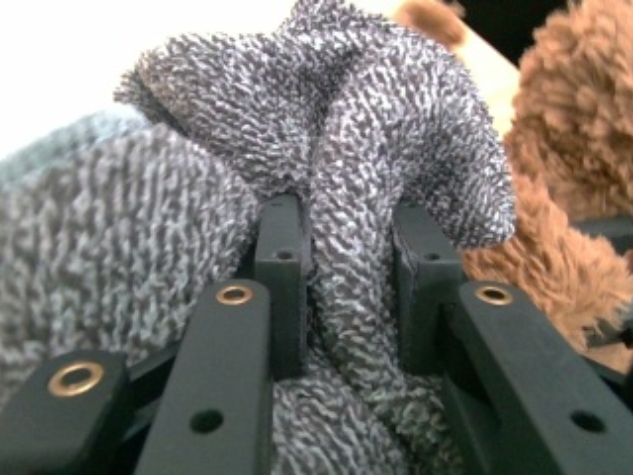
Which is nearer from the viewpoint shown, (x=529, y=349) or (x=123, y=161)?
(x=529, y=349)

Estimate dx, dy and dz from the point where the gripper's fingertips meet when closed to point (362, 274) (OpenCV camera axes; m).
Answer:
(0.000, 0.005, -0.026)

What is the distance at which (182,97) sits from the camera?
9.6 centimetres

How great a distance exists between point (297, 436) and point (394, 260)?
39mm

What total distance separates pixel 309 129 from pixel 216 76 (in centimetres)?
2.4

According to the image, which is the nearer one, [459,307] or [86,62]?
[459,307]

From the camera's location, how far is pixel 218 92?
0.315 ft

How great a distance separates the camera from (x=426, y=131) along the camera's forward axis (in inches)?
3.77

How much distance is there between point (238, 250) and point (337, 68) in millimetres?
48

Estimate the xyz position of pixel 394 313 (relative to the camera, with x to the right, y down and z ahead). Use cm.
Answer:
(1.6, 1.6, 8.8)

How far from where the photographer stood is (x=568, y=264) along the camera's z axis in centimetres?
14.5

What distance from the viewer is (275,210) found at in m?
0.096

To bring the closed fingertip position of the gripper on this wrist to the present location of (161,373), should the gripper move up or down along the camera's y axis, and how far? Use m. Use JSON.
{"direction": "down", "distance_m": 0.021}

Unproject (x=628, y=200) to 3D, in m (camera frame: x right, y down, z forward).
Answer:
(0.123, -0.014, 0.169)

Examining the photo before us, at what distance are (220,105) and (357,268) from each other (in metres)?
0.048

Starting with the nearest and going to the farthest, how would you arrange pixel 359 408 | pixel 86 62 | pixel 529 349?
1. pixel 529 349
2. pixel 359 408
3. pixel 86 62

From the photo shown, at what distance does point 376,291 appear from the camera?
0.086 metres

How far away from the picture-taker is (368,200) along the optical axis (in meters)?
0.090

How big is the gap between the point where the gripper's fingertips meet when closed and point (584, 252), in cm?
9.1

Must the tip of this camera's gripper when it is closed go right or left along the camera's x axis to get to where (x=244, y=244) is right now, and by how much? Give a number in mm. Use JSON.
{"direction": "left", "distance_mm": 25}

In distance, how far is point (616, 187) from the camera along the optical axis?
0.547ft

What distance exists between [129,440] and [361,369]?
0.042 meters

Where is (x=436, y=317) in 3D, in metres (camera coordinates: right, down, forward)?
(0.023, 0.015, 0.081)

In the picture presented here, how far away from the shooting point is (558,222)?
0.149 m

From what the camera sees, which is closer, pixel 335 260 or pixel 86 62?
pixel 335 260

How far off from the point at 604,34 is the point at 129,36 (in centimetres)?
26.6

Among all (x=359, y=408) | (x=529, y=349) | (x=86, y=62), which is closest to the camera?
(x=529, y=349)
